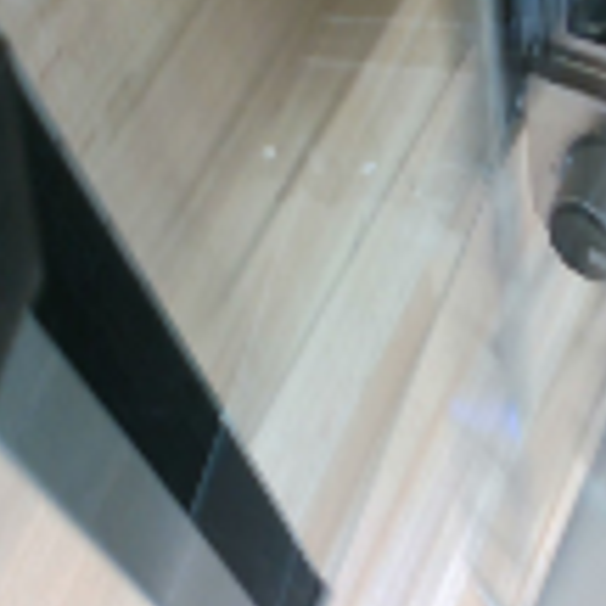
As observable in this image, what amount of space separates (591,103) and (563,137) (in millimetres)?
15

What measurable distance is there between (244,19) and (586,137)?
5.95 inches

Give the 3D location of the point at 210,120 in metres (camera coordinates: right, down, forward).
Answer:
(-0.022, -0.033, 0.169)

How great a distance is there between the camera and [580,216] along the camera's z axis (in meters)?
0.255

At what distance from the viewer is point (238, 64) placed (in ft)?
0.561

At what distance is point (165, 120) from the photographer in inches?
6.25

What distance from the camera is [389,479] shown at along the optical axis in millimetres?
312

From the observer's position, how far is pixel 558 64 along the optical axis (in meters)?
0.256

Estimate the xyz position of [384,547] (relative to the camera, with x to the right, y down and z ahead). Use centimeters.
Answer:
(3.8, 8.6, 32.6)

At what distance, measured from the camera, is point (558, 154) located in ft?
0.889

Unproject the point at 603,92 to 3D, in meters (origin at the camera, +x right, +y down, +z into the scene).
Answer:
(0.109, -0.057, 0.249)

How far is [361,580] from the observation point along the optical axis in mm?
317

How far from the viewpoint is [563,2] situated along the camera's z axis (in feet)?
0.808

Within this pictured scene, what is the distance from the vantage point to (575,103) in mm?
257
